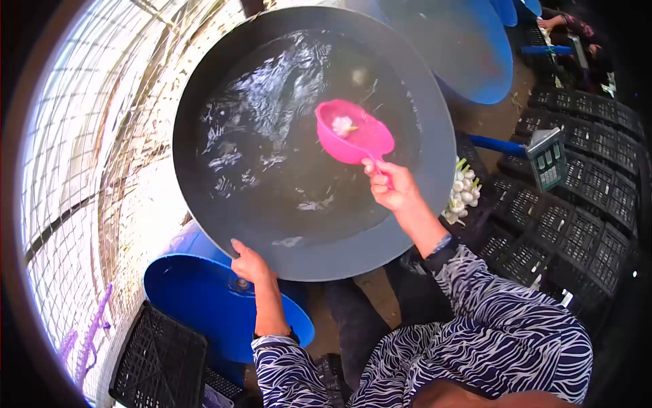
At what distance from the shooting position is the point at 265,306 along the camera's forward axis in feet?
1.039

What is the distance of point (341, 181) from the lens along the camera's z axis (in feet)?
1.791

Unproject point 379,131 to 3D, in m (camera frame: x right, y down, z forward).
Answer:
(0.108, -0.179, 0.492)

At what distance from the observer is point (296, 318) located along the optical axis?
52.2cm

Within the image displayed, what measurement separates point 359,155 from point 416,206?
177mm

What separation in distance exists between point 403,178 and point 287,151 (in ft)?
0.897

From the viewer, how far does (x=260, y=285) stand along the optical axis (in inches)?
13.56

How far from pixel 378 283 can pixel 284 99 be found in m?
1.069

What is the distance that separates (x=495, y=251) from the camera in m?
0.830

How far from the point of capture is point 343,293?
56.5 cm

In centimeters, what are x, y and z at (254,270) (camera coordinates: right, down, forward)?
(-15.6, 13.0, 36.1)

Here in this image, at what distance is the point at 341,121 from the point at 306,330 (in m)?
0.597

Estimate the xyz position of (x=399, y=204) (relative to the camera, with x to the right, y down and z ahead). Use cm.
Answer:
(11.2, 0.2, 35.4)

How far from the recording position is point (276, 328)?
0.287 m

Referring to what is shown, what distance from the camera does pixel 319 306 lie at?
4.094 feet

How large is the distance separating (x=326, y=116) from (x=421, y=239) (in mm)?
348

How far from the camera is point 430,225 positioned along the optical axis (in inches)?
13.11

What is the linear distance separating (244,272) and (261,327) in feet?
0.412
